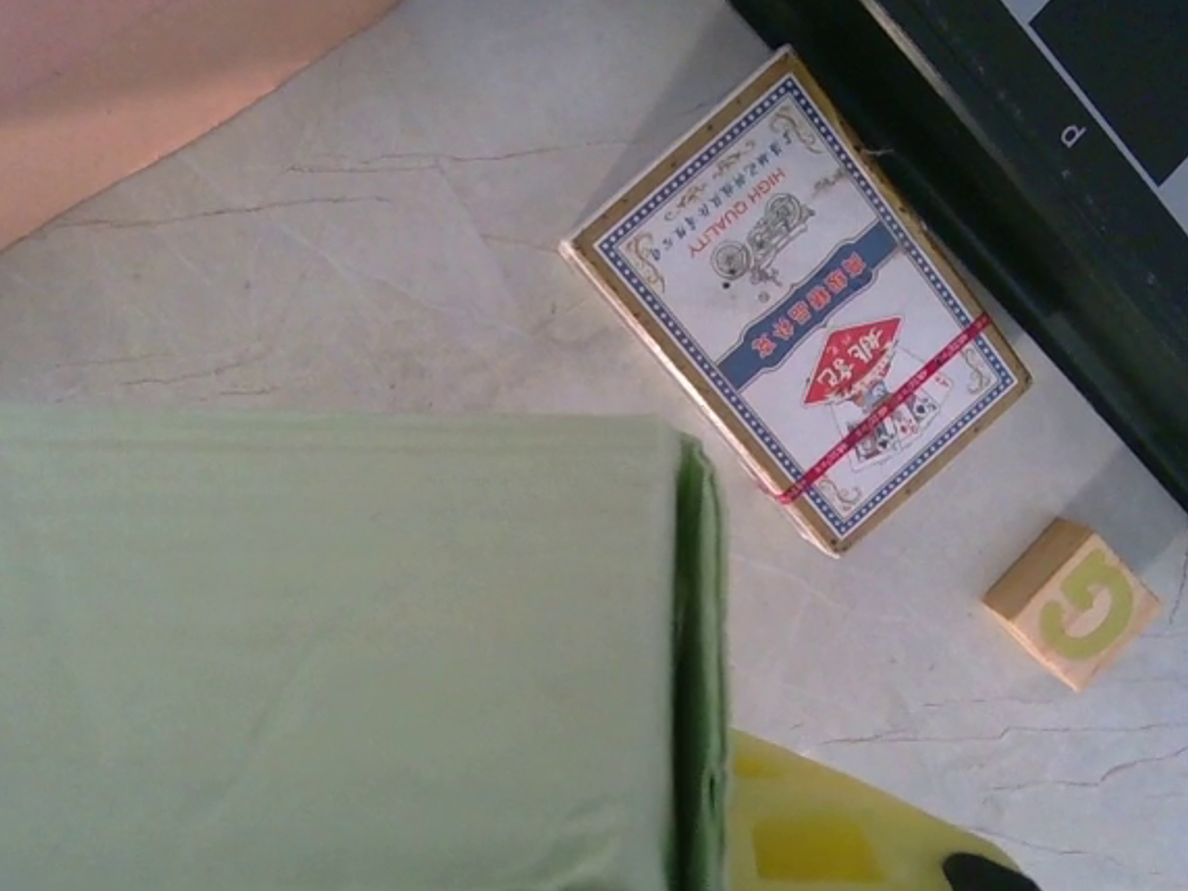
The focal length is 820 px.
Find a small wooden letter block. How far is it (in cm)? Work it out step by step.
Pixel: (1068, 599)
Edge pixels: (1024, 554), (1118, 648)
Span in the image = √((1118 − 1024)² + (648 − 554)²) = 133 px
Real span ≈ 3.1 cm
Depth = focal length × real span / span in the image = 820 × 3.1 / 133 = 19.1 cm
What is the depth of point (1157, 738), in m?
0.222
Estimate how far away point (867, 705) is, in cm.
20.6
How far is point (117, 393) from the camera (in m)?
0.166
